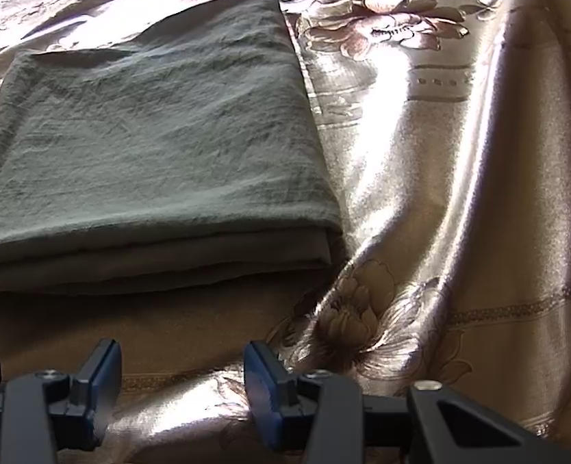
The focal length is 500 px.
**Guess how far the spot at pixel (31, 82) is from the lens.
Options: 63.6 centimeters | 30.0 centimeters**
30.0 centimeters

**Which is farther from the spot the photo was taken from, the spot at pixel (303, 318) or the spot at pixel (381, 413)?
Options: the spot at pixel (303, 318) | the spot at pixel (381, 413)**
the spot at pixel (303, 318)

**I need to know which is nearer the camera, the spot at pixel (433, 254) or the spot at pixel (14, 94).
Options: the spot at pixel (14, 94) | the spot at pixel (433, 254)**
the spot at pixel (433, 254)

